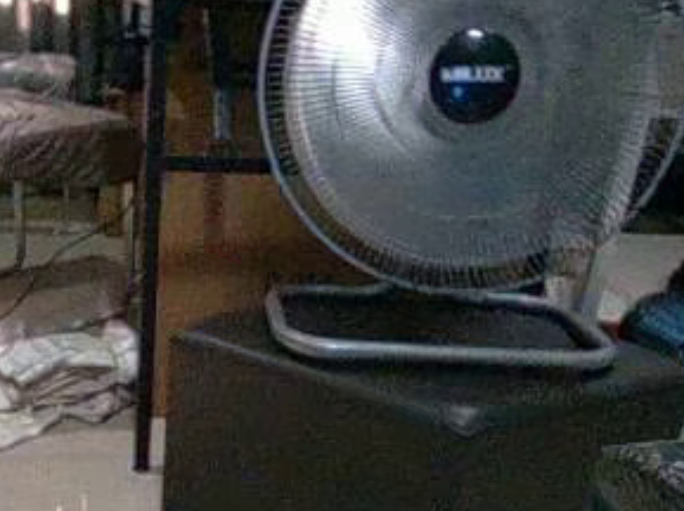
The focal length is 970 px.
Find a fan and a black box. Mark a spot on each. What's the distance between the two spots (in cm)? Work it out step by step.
Fan: at (474, 86), depth ≈ 95.4 cm
Black box: at (415, 467), depth ≈ 99.1 cm
Offset across the image ≈ 38.2 cm
Depth offset = 99.1 - 95.4 = 3.7 cm
Distance = √(offset across the image² + depth offset²) = √(38.2² + 3.7²) = 38.4 cm
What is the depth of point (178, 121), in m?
1.236
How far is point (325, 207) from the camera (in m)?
1.036
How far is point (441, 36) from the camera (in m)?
0.988
